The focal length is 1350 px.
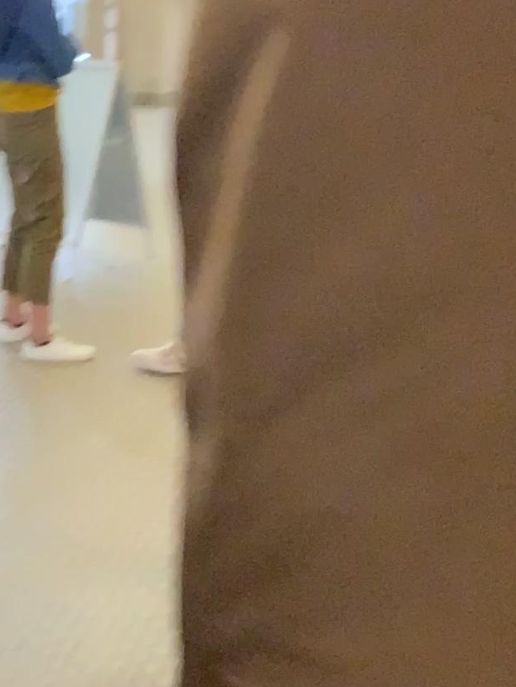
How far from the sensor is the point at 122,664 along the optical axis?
278 cm

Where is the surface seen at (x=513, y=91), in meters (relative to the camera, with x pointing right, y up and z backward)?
(0.06, 0.06, -0.35)

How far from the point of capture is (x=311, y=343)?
0.38 m

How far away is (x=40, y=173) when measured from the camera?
4.90 m

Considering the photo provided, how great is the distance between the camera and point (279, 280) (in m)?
0.38

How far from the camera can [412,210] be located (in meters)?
0.36

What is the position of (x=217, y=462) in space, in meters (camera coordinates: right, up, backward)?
(-0.01, -0.04, -0.41)

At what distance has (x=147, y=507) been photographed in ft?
11.9

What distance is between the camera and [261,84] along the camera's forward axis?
37cm

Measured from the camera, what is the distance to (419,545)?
14.5 inches

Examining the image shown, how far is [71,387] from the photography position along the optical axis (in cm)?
460
